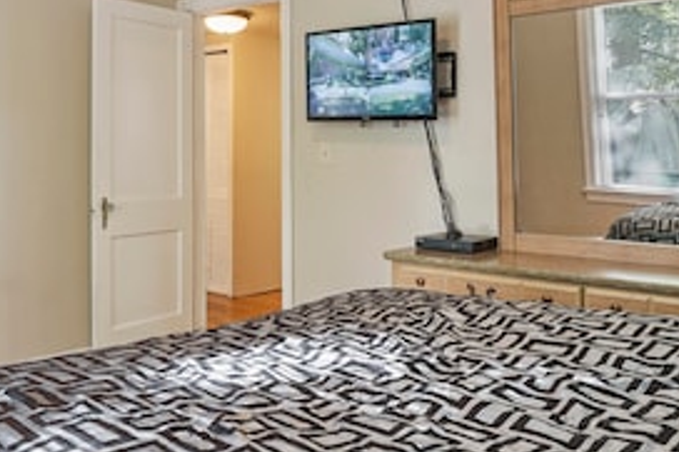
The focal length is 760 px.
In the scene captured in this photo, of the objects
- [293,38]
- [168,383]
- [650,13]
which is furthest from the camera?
[293,38]

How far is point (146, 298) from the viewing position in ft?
14.3

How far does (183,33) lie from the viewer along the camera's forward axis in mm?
4433

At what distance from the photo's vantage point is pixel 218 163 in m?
6.26

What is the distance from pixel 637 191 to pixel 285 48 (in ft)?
6.38

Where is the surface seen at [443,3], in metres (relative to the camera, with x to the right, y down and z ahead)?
(0.46, -1.04, 3.53)

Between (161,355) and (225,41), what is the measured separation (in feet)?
16.1

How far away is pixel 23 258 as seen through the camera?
155 inches

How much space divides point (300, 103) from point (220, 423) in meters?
2.99

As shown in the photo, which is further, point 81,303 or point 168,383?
point 81,303

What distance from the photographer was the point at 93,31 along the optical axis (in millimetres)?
3935

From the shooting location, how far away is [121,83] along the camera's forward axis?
409 centimetres

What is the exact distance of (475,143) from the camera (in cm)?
350

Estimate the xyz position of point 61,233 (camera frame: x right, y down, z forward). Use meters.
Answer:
(-1.56, 0.04, 4.10)

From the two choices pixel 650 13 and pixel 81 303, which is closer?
pixel 650 13

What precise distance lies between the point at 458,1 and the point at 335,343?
221cm

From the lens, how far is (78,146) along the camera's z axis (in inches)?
163

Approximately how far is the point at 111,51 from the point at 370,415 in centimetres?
322

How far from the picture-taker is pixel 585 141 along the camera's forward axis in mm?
3136

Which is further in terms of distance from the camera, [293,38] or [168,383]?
[293,38]

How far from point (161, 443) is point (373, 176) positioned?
2.78m

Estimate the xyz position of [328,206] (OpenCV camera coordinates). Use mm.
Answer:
(-78, -115, 4022)

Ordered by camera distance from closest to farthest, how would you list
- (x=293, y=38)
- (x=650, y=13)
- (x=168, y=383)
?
(x=168, y=383), (x=650, y=13), (x=293, y=38)
